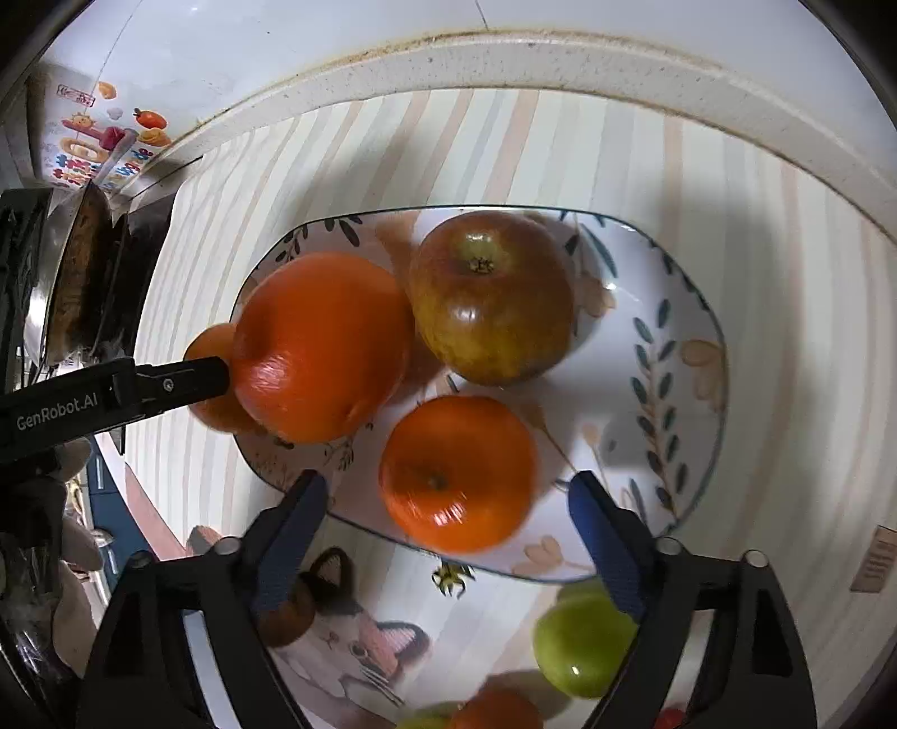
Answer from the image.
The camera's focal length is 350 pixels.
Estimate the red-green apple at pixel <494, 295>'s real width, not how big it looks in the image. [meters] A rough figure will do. Around 0.05 meters
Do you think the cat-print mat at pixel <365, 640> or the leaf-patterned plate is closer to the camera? The leaf-patterned plate
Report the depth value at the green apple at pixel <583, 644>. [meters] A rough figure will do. Around 0.10 meters
